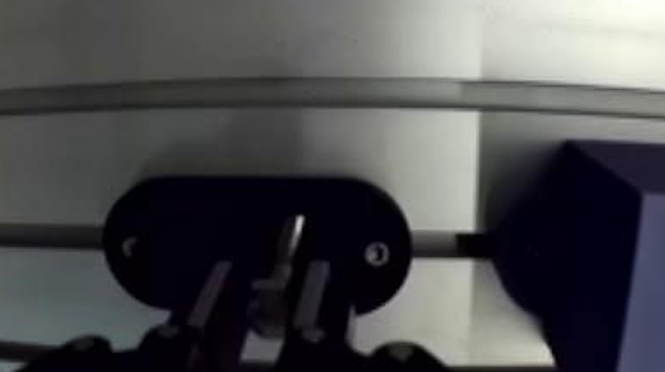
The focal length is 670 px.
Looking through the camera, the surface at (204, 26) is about 21 centimetres away.
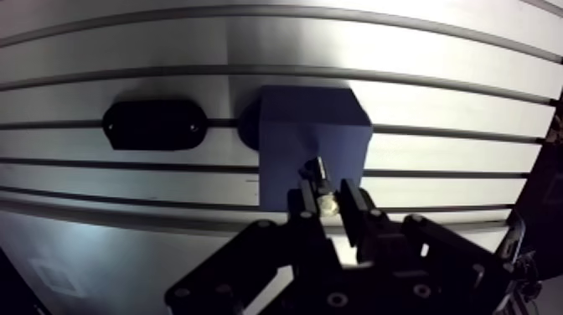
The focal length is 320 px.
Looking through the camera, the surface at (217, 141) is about 30 centimetres away.
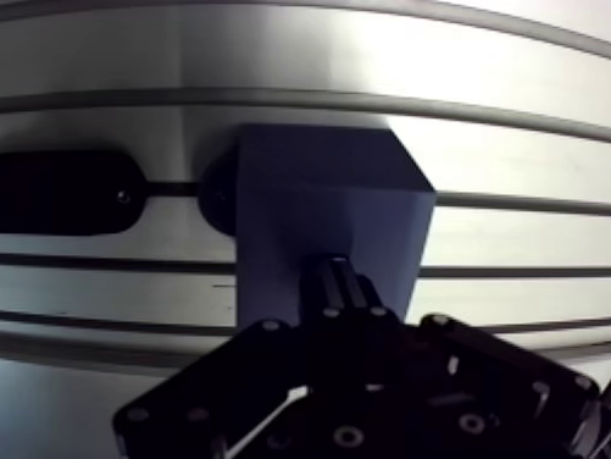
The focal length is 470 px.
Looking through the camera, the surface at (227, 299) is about 28 centimetres away.
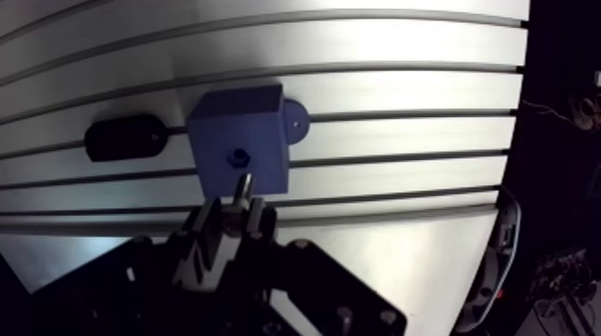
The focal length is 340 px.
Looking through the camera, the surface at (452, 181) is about 37 centimetres away.
